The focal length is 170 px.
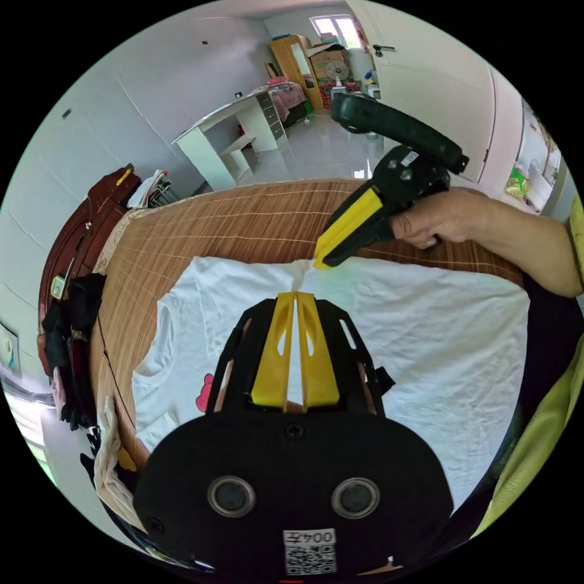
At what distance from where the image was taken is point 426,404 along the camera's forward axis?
0.501ft

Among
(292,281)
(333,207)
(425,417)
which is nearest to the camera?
(425,417)

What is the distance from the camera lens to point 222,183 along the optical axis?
164.9cm

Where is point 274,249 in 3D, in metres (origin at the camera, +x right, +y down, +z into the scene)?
(-0.040, -0.096, 0.341)

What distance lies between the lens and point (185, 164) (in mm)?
1549

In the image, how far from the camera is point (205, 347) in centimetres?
31.2

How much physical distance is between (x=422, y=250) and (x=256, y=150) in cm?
300.3

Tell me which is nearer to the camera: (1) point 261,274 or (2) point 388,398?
(2) point 388,398

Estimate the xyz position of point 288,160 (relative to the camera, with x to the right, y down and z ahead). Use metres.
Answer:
(-0.074, -1.757, 1.798)

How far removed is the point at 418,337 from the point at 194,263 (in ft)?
1.536

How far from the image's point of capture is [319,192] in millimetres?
362

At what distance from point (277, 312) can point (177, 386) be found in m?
0.372

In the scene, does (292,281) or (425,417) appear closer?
(425,417)

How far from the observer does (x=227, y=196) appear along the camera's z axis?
49.9 cm

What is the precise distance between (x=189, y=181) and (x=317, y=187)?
2350 millimetres

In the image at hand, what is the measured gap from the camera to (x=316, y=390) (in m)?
0.063

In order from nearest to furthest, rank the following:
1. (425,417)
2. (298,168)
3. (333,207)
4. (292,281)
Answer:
(425,417) < (292,281) < (333,207) < (298,168)

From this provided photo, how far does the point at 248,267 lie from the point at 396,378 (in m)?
0.308

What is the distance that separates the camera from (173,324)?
1.197ft

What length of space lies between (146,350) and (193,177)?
2.432 m

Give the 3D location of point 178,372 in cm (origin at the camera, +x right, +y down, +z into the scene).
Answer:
(-26.1, 17.0, 31.2)

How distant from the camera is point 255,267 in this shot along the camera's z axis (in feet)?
1.046
